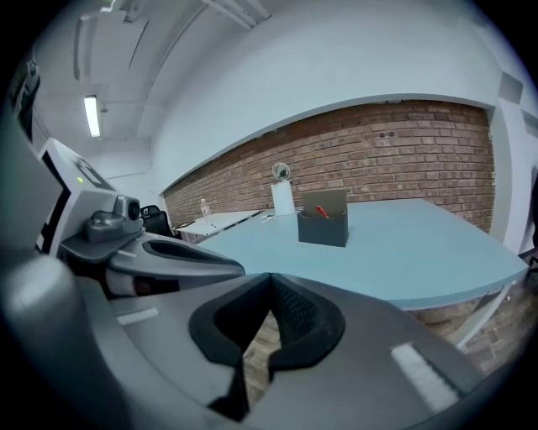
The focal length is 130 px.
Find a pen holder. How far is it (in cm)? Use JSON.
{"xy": [316, 228], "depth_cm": 38.2}
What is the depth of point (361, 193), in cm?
75.0
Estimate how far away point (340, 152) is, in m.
0.751
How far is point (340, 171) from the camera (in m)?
0.789
